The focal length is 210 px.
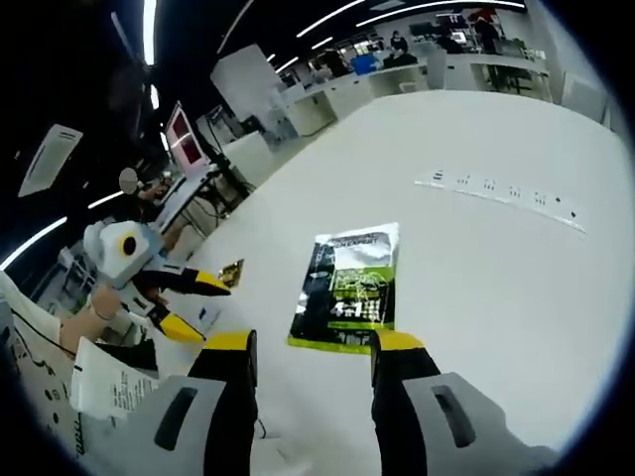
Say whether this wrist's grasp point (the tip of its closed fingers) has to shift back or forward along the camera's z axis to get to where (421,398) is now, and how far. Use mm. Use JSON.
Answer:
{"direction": "back", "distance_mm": 81}

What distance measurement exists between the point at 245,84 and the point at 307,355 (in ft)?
15.343

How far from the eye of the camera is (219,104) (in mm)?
3538

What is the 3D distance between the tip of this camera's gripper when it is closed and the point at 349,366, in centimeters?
7.7

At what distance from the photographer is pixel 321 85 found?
106.50 inches

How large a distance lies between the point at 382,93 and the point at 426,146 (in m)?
2.196

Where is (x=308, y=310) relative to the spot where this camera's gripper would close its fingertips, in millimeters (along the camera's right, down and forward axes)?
(-18, 28, 106)

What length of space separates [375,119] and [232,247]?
558mm

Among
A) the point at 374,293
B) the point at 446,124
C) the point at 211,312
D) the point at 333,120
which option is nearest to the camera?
the point at 374,293

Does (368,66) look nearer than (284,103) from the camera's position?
Yes

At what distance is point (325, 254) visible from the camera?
0.923 feet

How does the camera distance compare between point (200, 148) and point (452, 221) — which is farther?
point (200, 148)

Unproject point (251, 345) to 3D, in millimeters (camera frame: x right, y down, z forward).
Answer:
(-29, 49, 85)

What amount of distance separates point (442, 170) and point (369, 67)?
2.371 metres

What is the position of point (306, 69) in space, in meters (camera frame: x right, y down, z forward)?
(-0.189, -3.984, 3.777)

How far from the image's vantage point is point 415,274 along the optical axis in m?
0.198

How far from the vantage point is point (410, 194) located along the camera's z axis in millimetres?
277

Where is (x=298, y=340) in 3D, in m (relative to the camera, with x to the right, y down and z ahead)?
(-0.018, 0.112, 0.212)

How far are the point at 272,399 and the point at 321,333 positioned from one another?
0.094 metres

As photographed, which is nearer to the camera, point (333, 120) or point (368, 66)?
point (368, 66)

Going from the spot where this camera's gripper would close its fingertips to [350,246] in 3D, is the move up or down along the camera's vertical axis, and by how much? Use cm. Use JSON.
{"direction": "up", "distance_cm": 4.5}

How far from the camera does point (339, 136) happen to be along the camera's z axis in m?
0.588

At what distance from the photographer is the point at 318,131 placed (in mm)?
3321

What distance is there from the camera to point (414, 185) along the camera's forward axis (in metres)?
0.285

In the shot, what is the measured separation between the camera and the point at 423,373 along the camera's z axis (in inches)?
2.40

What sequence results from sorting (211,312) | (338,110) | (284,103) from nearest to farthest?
1. (211,312)
2. (338,110)
3. (284,103)

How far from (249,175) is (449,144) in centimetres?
192.9
